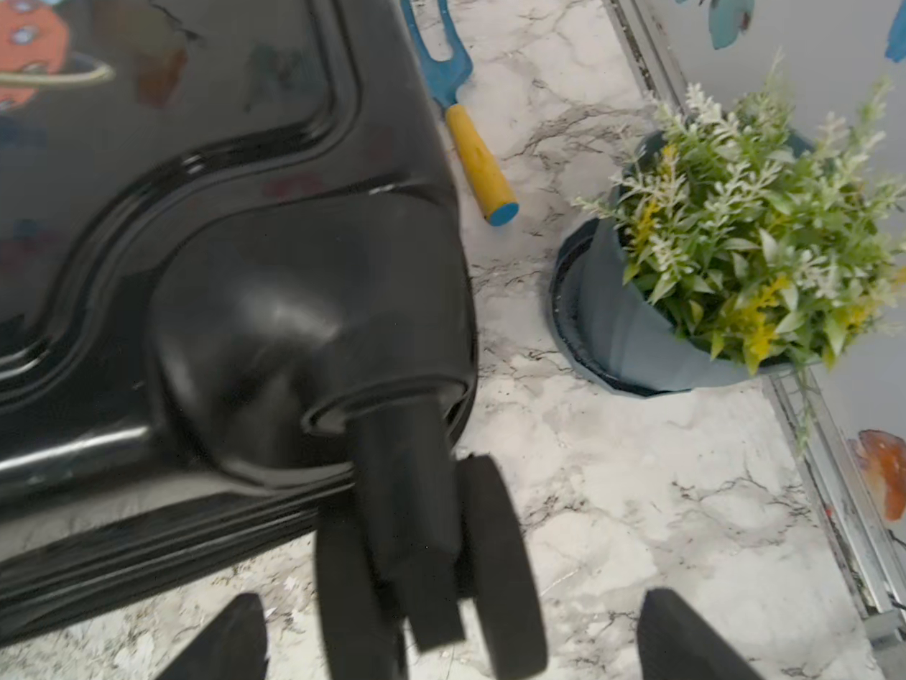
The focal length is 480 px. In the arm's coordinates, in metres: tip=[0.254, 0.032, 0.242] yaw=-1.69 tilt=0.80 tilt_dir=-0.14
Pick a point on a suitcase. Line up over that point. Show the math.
Suitcase: pixel (115, 322)
Spot straight below the gripper: (441, 611)
Offset right in the picture ≈ -0.072 m
Offset up in the picture ≈ 0.056 m
Picture right, in the arm's axes = (cos(yaw), sin(yaw)) = (cos(-1.69), sin(-1.69)) = (-0.119, -0.993)
Picture up, in the arm's axes = (-sin(yaw), cos(yaw)) = (0.993, -0.119)
Move = offset right * picture right + offset up * picture up = -0.072 * (-0.119, -0.993) + 0.056 * (0.993, -0.119) = (0.064, 0.065) m
New position = tip + move = (0.254, 0.032) + (0.064, 0.065) = (0.318, 0.097) m
Length of the move = sqrt(0.064^2 + 0.065^2) = 0.091 m
Lined up already (within 0.02 m)? 0.091 >= 0.02, so no
